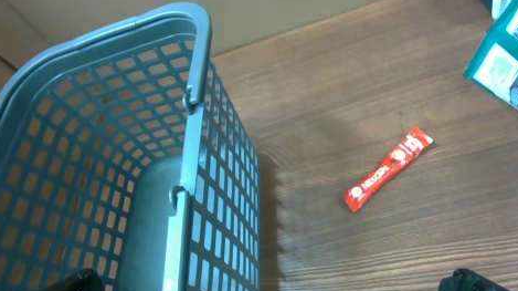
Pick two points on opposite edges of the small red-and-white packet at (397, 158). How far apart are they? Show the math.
Actual span ≈ 15.2 cm
Edges: (348, 204), (424, 134)
Span in pixels = sqrt((424 - 348)^2 + (204 - 134)^2) = 103 px
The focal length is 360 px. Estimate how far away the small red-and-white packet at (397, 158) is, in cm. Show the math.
Distance = focal length * actual span / span in pixels = 360 * 15.2 / 103 = 53.1 cm
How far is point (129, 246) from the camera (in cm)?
59.5
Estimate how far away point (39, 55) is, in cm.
48.1
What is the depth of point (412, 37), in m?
0.64
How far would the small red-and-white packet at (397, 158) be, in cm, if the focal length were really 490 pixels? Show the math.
Distance = focal length * actual span / span in pixels = 490 * 15.2 / 103 = 72.3 cm
